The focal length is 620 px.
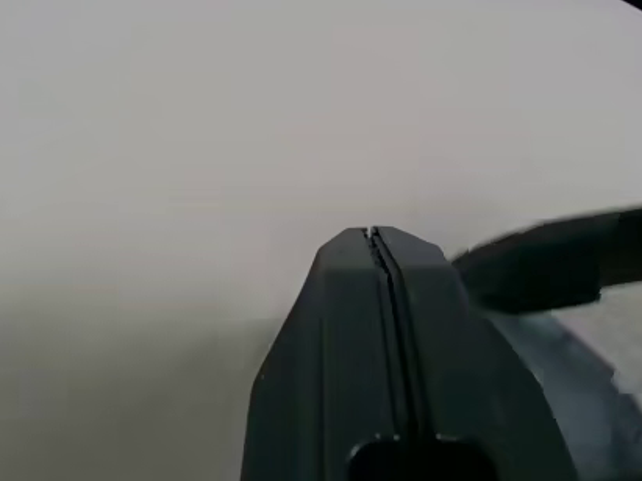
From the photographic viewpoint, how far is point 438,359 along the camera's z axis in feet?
0.212

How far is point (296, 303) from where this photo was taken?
0.254ft

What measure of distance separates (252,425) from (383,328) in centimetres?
1.7

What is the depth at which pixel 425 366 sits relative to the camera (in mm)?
64

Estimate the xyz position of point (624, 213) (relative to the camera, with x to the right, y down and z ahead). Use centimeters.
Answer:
(7.5, -0.7, 15.1)

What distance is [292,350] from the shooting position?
0.070m

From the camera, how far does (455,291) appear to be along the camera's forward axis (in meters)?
0.073

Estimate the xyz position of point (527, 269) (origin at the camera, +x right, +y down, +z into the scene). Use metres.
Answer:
(0.049, 0.007, 0.148)

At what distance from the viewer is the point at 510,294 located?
15.0cm

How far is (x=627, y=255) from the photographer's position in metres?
0.152

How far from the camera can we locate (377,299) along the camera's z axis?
2.87 inches

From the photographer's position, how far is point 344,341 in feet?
0.221

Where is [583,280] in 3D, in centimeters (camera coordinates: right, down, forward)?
(6.4, 1.0, 15.2)
